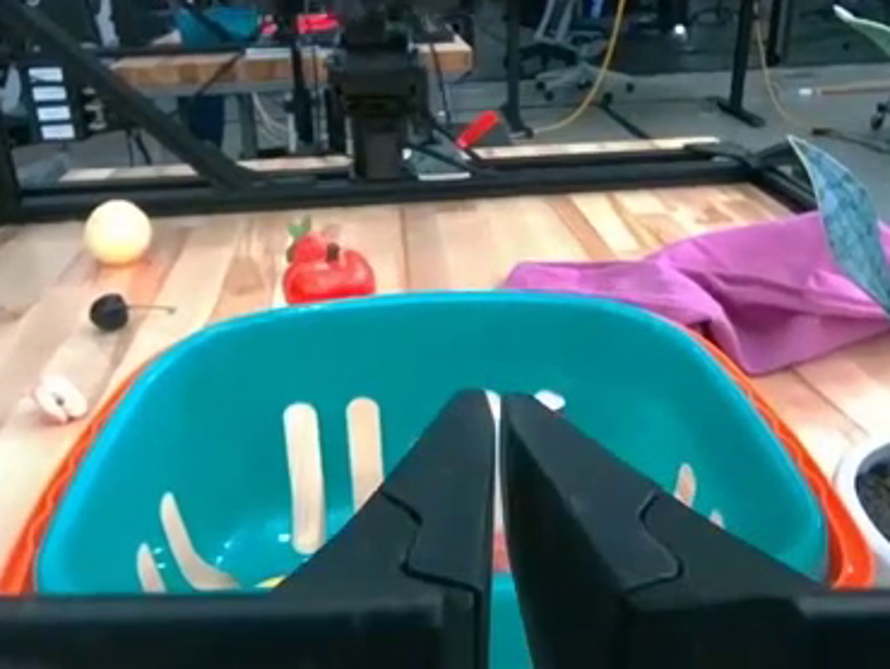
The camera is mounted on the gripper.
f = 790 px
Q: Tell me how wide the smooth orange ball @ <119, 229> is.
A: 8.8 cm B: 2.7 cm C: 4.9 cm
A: C
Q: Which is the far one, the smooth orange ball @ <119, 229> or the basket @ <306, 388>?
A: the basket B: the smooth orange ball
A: B
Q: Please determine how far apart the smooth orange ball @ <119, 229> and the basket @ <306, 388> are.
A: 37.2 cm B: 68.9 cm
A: A
